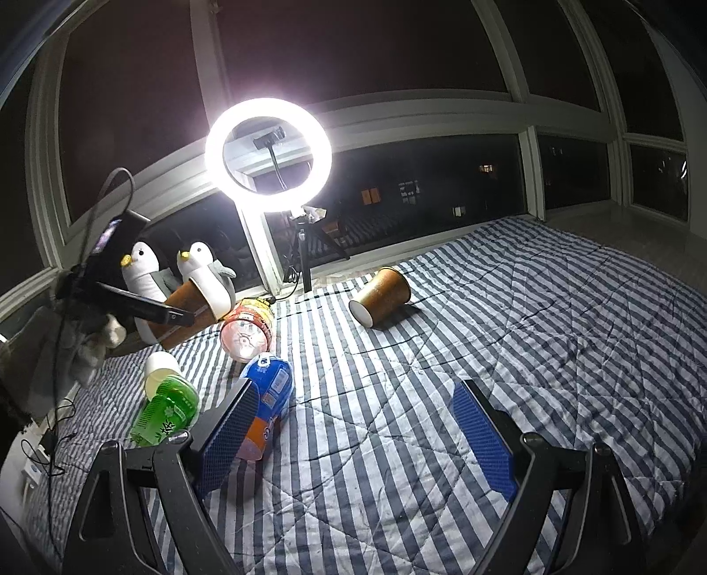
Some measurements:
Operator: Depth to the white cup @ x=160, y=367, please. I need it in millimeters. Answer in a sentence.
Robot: Looking through the camera, the white cup @ x=160, y=367 is about 346 millimeters away.
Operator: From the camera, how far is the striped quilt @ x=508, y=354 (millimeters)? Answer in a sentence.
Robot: The striped quilt @ x=508, y=354 appears at a camera distance of 304 millimeters.
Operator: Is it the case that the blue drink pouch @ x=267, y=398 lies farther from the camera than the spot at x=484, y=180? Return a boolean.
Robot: False
